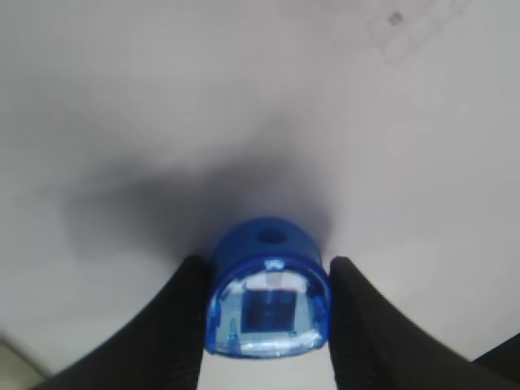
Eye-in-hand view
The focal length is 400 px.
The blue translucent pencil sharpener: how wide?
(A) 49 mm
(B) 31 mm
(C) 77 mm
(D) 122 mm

B

